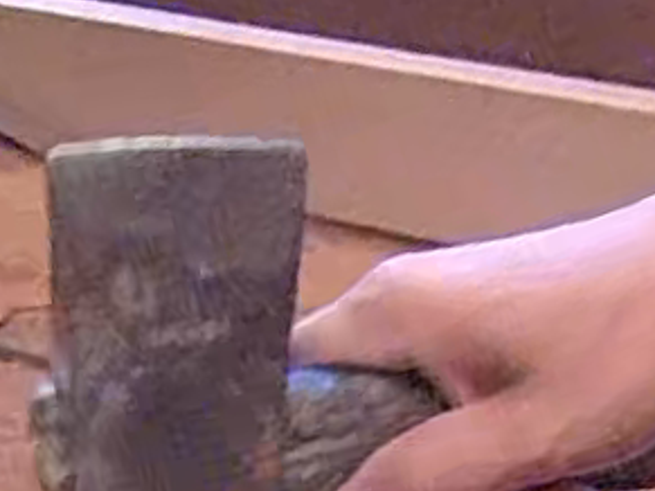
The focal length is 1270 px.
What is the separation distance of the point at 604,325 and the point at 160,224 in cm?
11.6

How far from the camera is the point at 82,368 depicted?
1.002ft

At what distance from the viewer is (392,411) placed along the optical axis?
341mm

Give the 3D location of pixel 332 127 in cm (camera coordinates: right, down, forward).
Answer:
(0.3, -8.8, 94.7)

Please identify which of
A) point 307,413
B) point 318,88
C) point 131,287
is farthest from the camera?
point 318,88

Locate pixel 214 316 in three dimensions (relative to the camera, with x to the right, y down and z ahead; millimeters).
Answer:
(-28, 18, 316)

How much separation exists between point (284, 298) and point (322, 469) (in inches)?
1.88

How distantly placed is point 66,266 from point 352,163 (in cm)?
67.3

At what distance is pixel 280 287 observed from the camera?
0.323 m

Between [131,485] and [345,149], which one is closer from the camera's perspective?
[131,485]

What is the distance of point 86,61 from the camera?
0.912 metres

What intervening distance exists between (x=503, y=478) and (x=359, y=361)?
1.84 inches

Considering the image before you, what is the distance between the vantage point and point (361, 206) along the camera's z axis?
0.972 meters

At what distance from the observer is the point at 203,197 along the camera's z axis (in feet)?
1.012

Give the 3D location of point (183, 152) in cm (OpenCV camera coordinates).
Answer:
(-3.5, -2.2, 30.5)

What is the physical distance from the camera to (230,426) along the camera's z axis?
32.8 centimetres

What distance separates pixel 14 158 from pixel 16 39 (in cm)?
9.0

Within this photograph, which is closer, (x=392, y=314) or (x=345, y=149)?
(x=392, y=314)

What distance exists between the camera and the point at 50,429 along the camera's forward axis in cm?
31.5

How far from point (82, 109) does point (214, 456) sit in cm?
65.1

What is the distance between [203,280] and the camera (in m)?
0.312

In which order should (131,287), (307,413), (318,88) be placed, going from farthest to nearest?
(318,88) > (307,413) > (131,287)

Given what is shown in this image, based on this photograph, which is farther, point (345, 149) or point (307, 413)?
point (345, 149)
